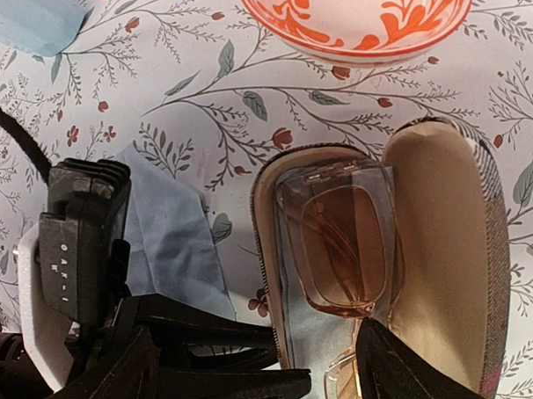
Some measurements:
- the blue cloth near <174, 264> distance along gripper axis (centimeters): 7.8
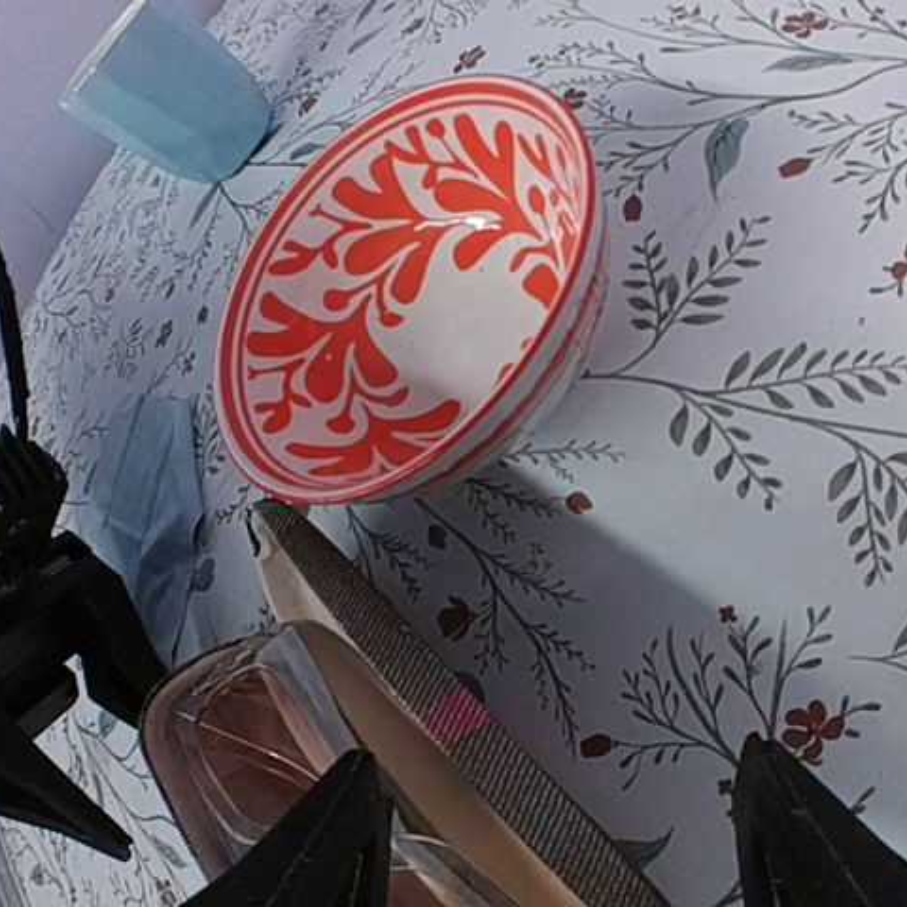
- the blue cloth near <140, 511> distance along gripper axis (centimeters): 16.4
